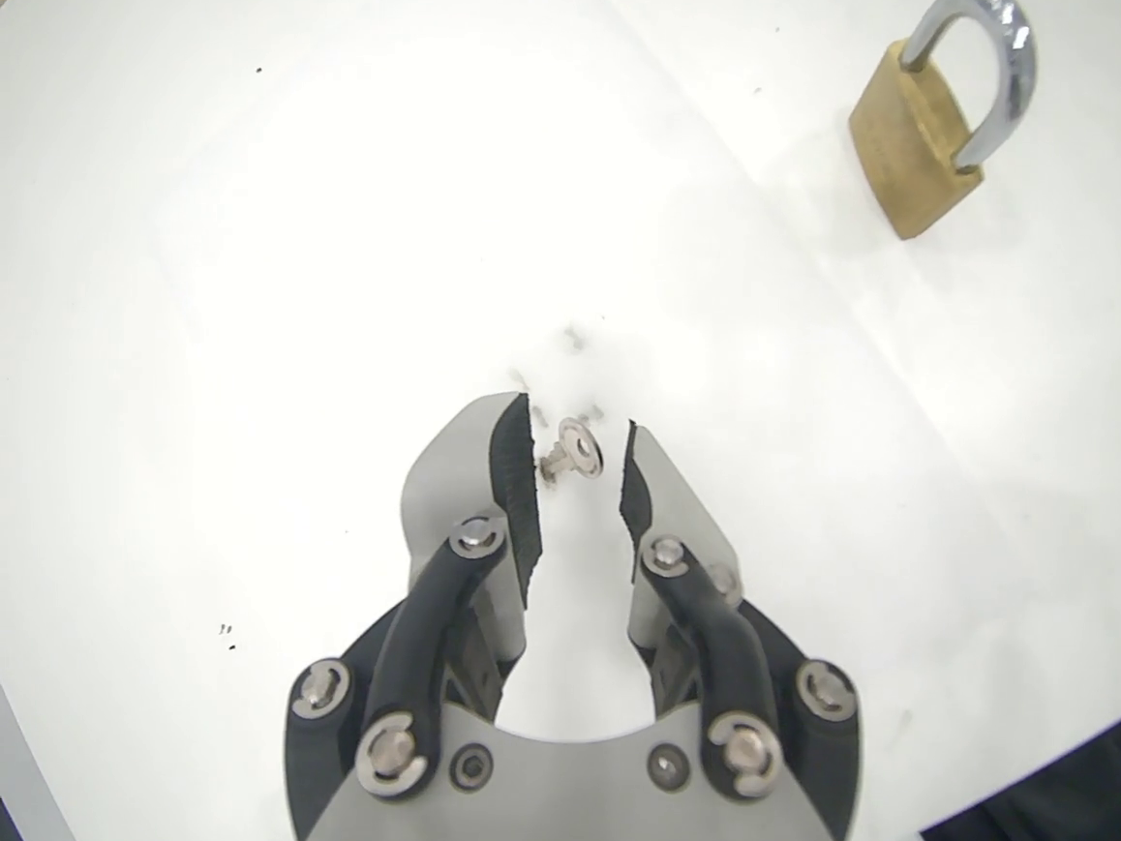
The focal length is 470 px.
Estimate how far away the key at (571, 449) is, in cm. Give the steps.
Actual size ≈ 1.9 cm
Opposite edges: (546, 454), (598, 444)
Size in pixels = sqrt((598 - 546)^2 + (454 - 444)^2) = 53 px
Distance from the camera = focal length * actual size / size in pixels = 470 * 1.9 / 53 = 16.8 cm
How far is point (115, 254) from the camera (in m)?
0.20
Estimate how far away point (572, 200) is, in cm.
16.2
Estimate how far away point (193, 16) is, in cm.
18.9
